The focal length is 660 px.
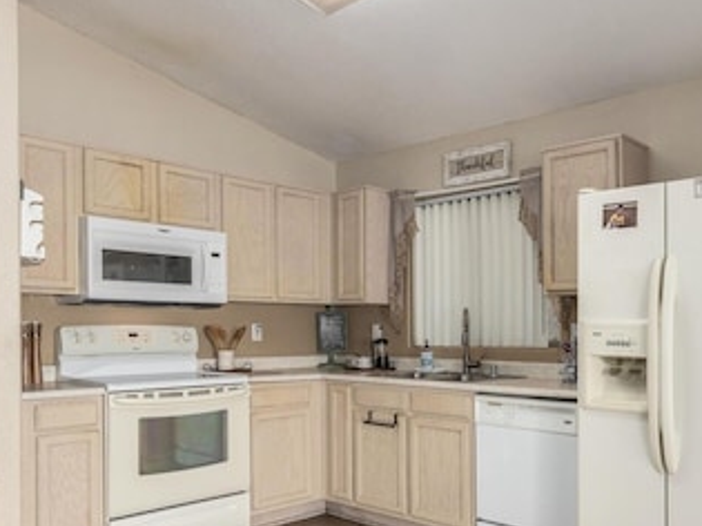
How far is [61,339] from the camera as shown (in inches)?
157

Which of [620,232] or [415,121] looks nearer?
[620,232]

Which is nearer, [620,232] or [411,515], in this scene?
[620,232]

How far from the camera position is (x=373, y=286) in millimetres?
4559

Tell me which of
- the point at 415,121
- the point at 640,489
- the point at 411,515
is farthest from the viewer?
the point at 415,121

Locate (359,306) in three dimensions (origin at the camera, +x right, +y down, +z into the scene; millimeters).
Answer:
(89, 334, 4950)

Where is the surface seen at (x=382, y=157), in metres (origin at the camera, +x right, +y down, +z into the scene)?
(0.25, -0.75, 4.88)

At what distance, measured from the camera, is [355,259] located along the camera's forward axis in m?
4.61

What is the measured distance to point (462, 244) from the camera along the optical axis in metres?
4.32

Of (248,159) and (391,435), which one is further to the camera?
(248,159)

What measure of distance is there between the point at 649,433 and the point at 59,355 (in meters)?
3.21

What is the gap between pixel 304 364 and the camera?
4913 mm

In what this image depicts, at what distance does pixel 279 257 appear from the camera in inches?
179

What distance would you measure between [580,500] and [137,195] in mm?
2928

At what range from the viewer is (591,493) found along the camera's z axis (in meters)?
2.54

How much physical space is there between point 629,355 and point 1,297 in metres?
2.65

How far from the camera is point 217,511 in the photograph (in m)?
3.67

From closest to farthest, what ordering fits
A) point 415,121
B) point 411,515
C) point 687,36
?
point 687,36
point 411,515
point 415,121

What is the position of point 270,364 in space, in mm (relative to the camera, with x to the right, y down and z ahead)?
(-538, 729, 4764)

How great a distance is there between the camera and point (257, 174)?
15.9 feet

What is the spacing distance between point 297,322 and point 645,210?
299 centimetres

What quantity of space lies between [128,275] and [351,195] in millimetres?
1553

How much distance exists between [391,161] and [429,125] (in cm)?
55
